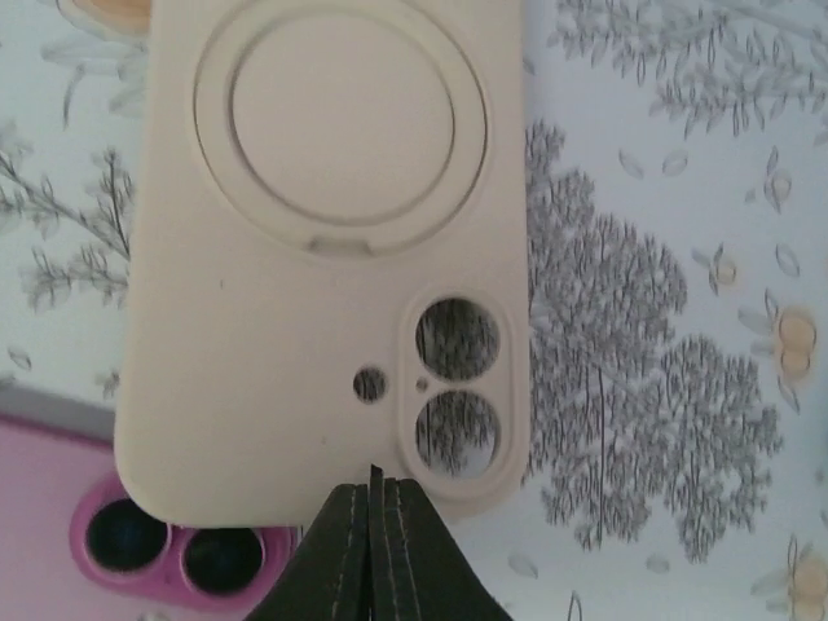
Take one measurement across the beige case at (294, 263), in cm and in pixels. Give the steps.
Actual span ≈ 7.3 cm
Endpoints: (132, 263), (525, 263)
Apparent span = 525 - 132 = 393 px
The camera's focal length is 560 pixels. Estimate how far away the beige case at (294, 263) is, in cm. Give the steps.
Depth = focal length × actual span / apparent span = 560 × 7.3 / 393 = 10.4 cm
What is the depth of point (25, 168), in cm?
11.2
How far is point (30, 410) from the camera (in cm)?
10.9
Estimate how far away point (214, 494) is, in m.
0.09
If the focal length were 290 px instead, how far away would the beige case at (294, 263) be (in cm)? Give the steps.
Depth = focal length × actual span / apparent span = 290 × 7.3 / 393 = 5.4 cm
